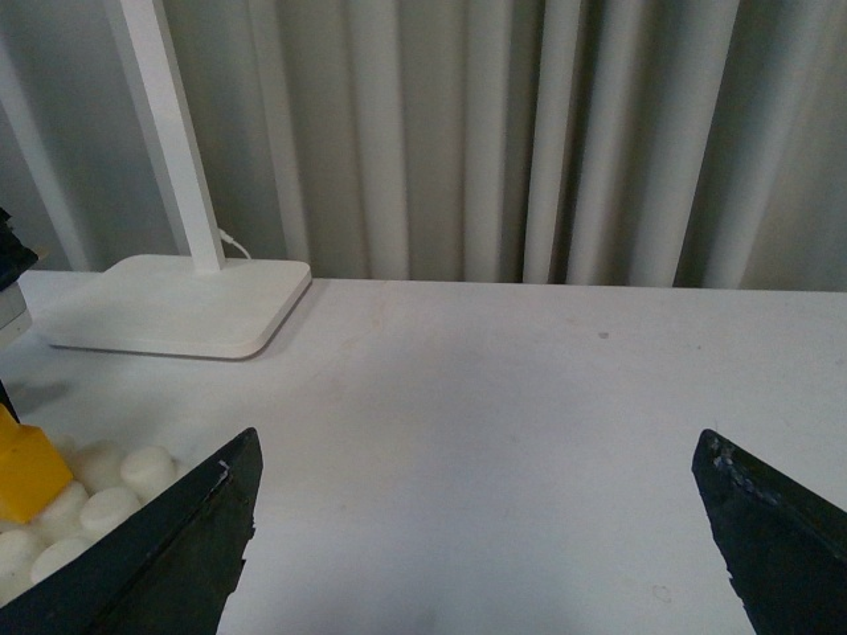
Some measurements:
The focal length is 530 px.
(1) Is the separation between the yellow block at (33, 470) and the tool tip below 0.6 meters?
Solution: yes
